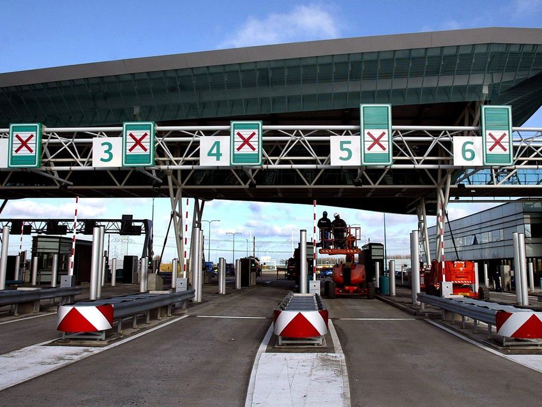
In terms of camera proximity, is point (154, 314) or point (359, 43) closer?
point (154, 314)

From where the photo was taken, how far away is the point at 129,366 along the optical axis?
7.79 metres

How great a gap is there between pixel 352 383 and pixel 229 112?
2016 cm

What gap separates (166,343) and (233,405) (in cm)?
462

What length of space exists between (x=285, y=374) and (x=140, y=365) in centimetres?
244

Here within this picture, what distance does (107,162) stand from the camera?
1961cm

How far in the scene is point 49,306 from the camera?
17708 mm

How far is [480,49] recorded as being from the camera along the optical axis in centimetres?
2179

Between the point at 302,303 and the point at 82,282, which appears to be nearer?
the point at 302,303

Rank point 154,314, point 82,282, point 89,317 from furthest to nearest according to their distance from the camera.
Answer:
point 82,282 → point 154,314 → point 89,317

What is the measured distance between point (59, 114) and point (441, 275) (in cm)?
2145

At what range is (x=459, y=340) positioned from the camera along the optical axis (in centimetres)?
1038

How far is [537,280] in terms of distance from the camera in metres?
38.8

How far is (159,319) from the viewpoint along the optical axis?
13.8m

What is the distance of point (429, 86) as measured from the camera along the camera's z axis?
23.1 metres

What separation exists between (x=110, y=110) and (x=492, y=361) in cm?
2321

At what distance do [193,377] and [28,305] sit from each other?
35.4 ft

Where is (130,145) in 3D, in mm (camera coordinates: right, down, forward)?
(-5519, -2286, 19292)

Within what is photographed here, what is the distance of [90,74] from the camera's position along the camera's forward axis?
80.6 ft

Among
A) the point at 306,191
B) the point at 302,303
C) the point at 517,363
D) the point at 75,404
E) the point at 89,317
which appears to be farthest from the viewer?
the point at 306,191

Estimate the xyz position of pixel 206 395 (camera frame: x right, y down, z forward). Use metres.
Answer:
(-0.82, 2.43, 6.18)

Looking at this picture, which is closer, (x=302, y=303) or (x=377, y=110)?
(x=302, y=303)

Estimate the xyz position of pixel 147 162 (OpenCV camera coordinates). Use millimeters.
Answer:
(-4801, -1595, 19110)
